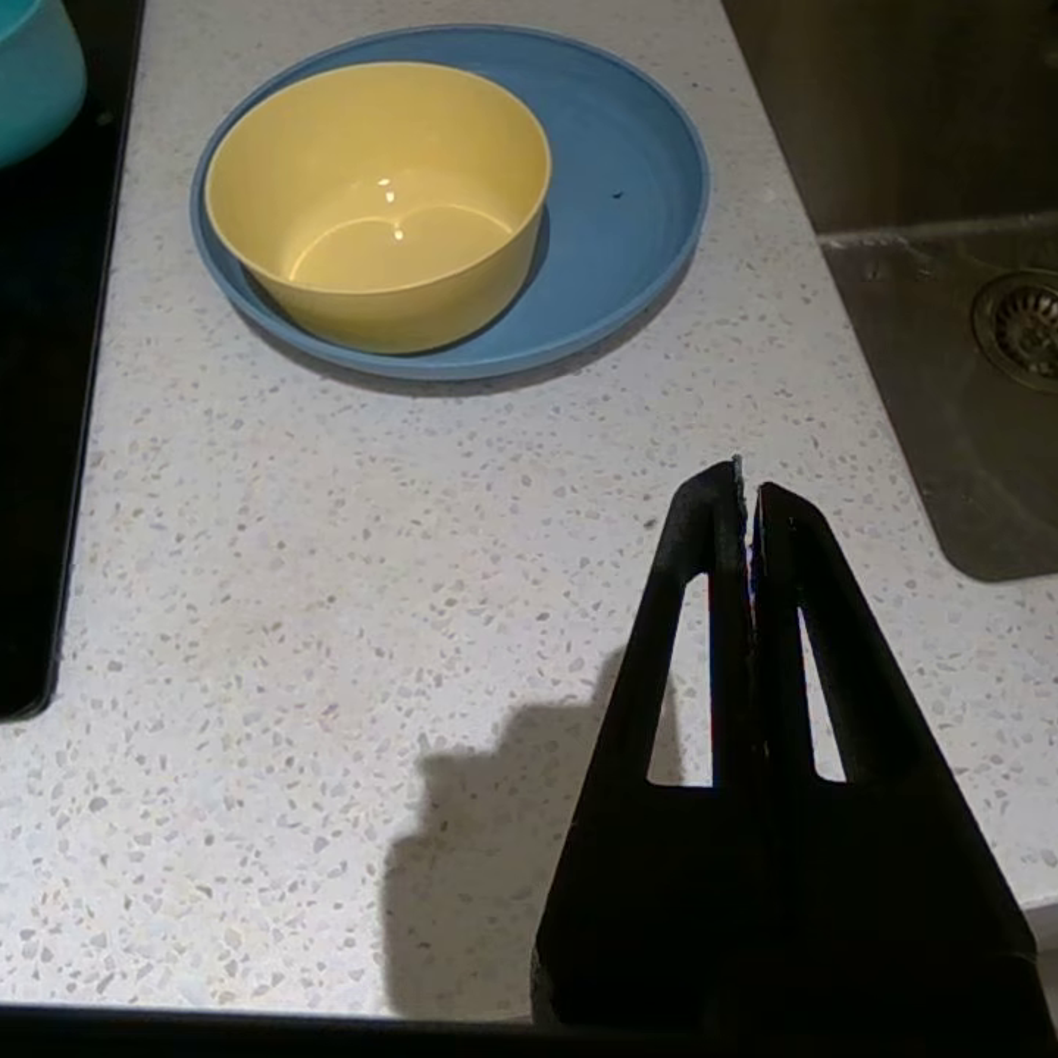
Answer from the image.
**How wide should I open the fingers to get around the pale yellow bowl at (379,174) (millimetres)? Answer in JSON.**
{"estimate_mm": 122}

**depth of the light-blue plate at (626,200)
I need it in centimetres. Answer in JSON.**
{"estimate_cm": 38.1}

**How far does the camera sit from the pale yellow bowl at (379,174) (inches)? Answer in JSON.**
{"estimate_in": 14.7}

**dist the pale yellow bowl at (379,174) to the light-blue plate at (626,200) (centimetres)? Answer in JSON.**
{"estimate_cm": 9.7}

